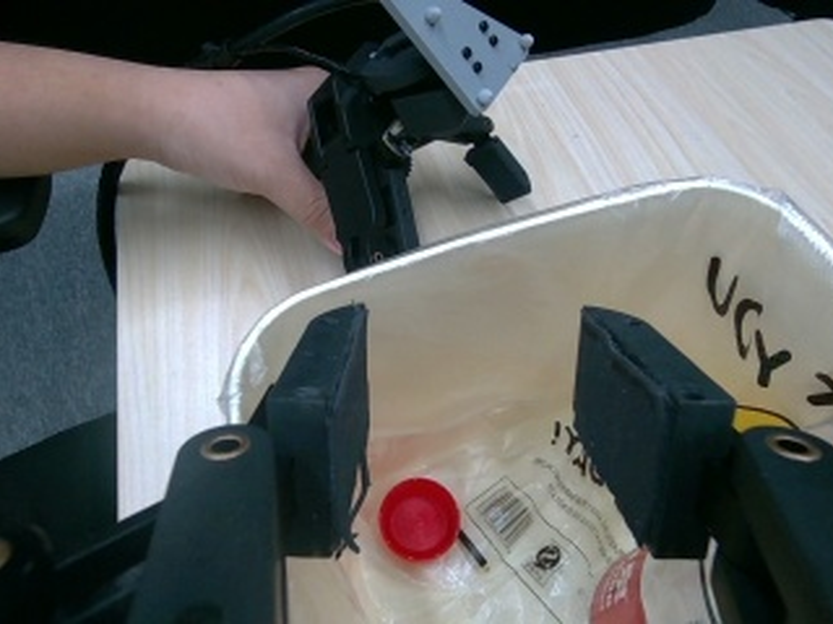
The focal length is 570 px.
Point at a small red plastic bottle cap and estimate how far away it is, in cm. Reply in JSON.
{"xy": [417, 513], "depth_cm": 23.3}
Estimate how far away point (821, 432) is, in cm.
15.9
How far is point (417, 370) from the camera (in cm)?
18.0
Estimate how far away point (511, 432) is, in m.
0.25
